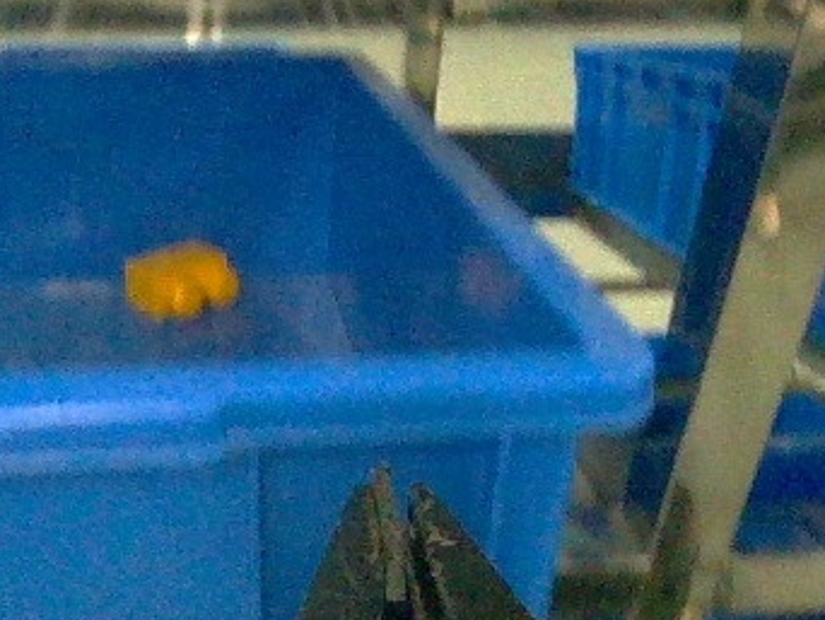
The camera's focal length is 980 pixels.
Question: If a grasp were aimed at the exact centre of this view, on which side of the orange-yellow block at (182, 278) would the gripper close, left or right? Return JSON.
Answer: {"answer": "right"}

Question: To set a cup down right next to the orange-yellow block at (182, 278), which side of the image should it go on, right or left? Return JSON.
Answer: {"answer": "left"}

